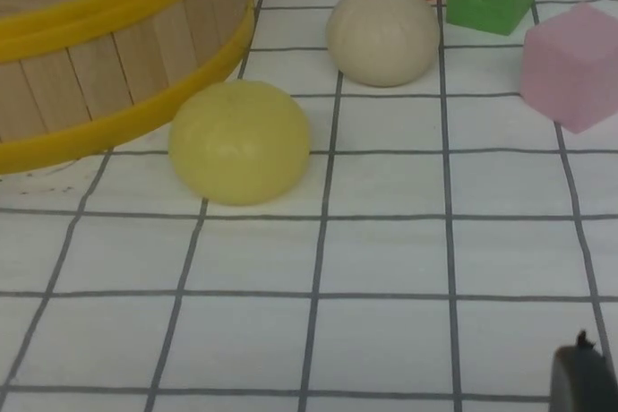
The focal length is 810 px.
[INFO] nearest to cam (the cream bun at [383, 34]|the yellow bun at [239, 141]): The yellow bun.
[INFO] estimated width of the yellow bun at [239, 141]: 0.056 metres.
